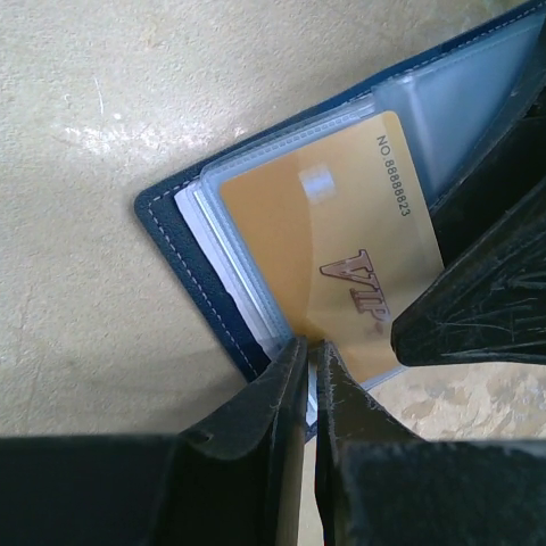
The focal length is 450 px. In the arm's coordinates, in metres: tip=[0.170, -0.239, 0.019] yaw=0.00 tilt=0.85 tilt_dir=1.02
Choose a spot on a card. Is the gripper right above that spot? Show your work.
Card: pixel (332, 216)
Where the gripper would land: (298, 342)
Gap right in the image ≈ -0.002 m
Gap up in the image ≈ 0.044 m
Image right, in the arm's axes = (cos(yaw), sin(yaw)) = (cos(0.00), sin(0.00)) = (1.000, 0.000)
Image up, in the arm's axes = (-sin(yaw), cos(yaw)) = (0.000, 1.000)
Move = gap right × image right + gap up × image up = -0.002 × (1.000, 0.000) + 0.044 × (0.000, 1.000) = (-0.002, 0.044) m
Target = tip + move = (0.170, -0.239) + (-0.002, 0.044) = (0.168, -0.195) m
Length of the move = √((-0.002)² + 0.044²) = 0.044 m
Lined up (within 0.02 m)? 0.044 ≥ 0.02, so no
